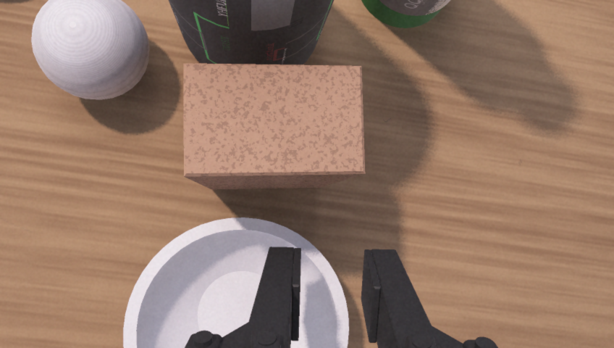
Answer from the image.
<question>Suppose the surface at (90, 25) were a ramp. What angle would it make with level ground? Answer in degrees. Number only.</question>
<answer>14</answer>
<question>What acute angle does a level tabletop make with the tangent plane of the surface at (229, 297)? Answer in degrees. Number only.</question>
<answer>0</answer>
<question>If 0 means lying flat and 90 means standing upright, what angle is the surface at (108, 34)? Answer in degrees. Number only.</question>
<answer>35</answer>
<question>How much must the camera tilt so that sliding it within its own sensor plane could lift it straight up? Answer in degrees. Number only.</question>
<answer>82</answer>
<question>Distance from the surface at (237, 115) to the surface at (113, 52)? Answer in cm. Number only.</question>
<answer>8</answer>
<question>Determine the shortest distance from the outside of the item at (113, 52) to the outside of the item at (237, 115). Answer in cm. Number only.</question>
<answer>3</answer>
